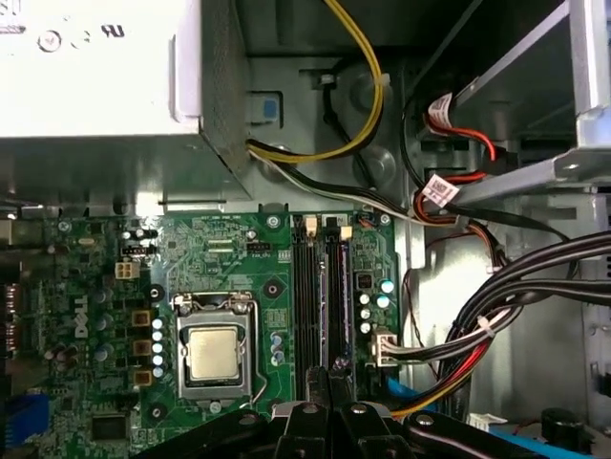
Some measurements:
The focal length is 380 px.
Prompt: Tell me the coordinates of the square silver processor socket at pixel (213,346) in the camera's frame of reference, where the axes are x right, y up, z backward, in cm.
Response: (-5.6, -6.9, -23.5)

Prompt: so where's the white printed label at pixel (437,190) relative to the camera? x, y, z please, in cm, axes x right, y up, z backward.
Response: (6.3, 2.1, -17.8)

